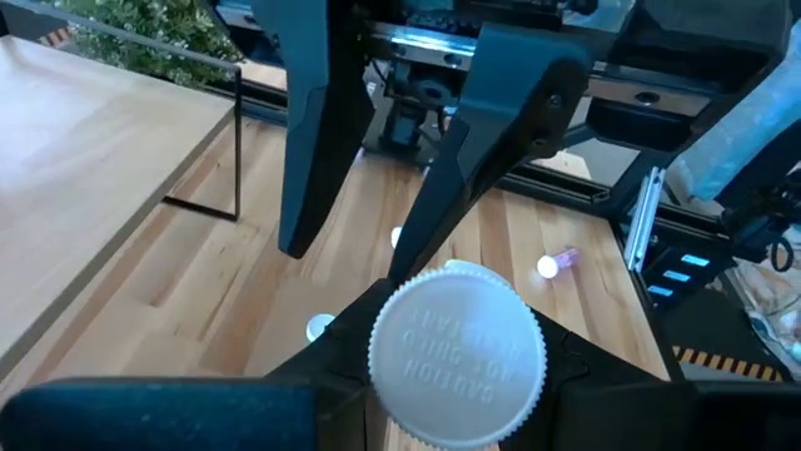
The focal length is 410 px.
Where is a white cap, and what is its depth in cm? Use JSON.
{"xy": [457, 361], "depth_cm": 6.3}
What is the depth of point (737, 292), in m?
2.135
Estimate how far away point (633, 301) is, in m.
0.541
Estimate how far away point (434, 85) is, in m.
0.165
